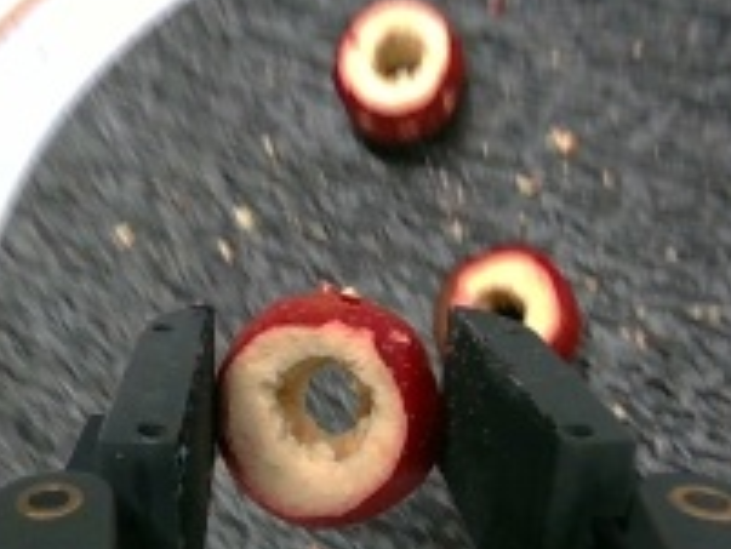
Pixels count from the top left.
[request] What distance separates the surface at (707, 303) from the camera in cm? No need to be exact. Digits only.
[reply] 17
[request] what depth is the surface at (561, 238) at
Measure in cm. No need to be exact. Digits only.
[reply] 18
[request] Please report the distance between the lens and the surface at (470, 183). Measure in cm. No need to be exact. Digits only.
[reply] 19
